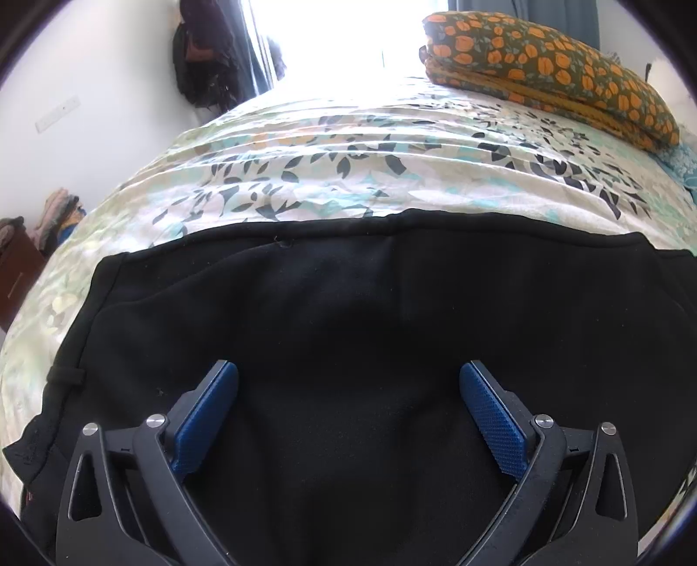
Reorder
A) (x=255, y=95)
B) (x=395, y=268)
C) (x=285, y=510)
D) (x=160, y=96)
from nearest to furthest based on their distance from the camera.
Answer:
(x=285, y=510) < (x=395, y=268) < (x=160, y=96) < (x=255, y=95)

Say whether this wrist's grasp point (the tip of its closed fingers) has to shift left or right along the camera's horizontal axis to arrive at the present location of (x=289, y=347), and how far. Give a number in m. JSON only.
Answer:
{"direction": "left", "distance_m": 0.021}

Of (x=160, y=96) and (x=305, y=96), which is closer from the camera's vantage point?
(x=305, y=96)

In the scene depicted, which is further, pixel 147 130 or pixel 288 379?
pixel 147 130

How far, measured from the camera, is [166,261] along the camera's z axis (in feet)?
0.494

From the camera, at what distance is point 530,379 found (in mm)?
87

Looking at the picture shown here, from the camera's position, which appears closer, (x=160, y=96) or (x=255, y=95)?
(x=160, y=96)

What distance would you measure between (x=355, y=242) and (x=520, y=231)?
10.3cm

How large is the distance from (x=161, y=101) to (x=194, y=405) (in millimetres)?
2295

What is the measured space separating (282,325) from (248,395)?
32 mm

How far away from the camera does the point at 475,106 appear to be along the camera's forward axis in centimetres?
41.2

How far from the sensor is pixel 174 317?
11.4 centimetres

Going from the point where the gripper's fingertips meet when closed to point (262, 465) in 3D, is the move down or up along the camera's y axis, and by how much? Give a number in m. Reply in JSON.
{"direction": "down", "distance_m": 0.026}

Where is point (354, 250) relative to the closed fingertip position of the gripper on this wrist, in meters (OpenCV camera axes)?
(0.006, -0.054, 0.007)

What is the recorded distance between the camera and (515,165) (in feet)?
0.717

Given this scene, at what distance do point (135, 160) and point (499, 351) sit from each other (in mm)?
2093

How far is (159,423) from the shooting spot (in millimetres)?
60

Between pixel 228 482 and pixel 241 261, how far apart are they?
0.108 metres

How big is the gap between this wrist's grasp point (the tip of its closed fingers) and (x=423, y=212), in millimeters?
98

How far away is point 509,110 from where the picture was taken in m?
0.414

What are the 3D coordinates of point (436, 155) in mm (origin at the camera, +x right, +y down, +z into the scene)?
(90, -130, 229)

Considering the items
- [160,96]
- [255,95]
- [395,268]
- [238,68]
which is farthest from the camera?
[255,95]

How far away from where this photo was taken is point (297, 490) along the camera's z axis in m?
0.068

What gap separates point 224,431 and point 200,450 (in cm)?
1.8

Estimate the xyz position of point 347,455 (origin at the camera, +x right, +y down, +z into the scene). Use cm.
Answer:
(0.1, 5.4, 7.5)

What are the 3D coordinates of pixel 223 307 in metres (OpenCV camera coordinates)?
(-0.057, 0.009, 0.117)

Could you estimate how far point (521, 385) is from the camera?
3.42 inches
